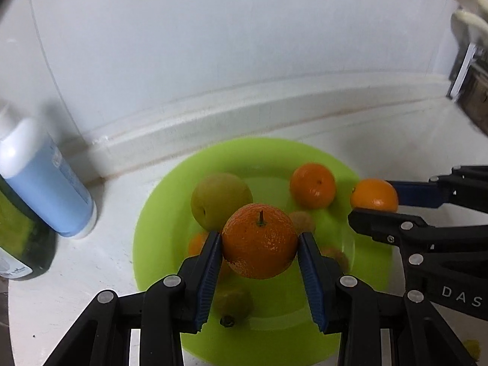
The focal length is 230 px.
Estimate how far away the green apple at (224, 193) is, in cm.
18.1
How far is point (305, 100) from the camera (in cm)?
28.2
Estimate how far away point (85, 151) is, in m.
0.211
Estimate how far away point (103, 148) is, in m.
0.216
